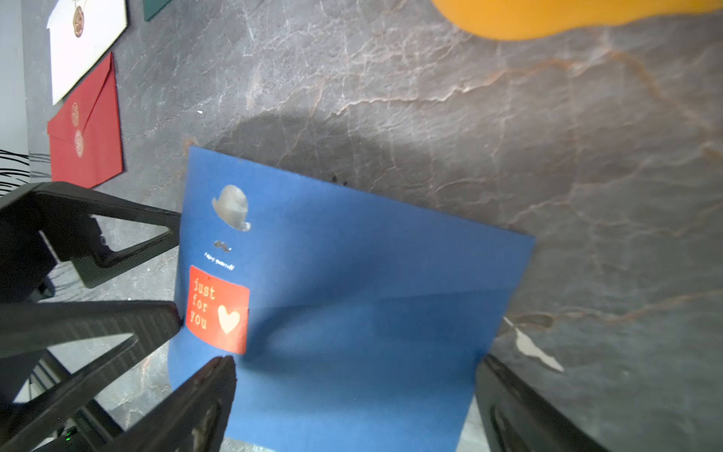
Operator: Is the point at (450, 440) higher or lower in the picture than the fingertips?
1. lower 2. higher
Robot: 1
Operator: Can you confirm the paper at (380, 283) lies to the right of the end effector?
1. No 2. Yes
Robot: 2
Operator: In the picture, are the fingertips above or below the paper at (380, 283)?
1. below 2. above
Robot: 1
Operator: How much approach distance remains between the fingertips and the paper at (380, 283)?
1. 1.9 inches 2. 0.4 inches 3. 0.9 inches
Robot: 3
